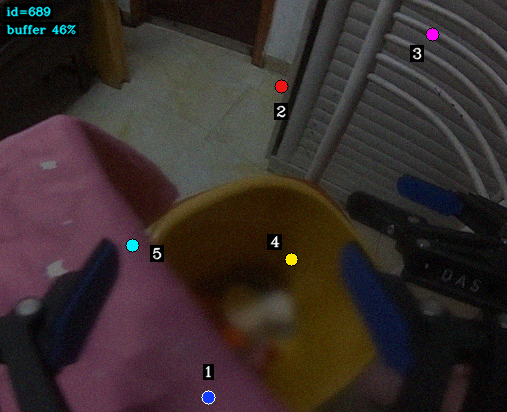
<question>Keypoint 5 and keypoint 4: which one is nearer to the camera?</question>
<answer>Keypoint 5.</answer>
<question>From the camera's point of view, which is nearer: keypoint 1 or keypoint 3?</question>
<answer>Keypoint 1.</answer>
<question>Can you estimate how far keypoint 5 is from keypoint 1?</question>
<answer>9 cm.</answer>
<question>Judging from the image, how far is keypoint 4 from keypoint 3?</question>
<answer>37 cm.</answer>
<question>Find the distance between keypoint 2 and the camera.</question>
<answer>143 cm.</answer>
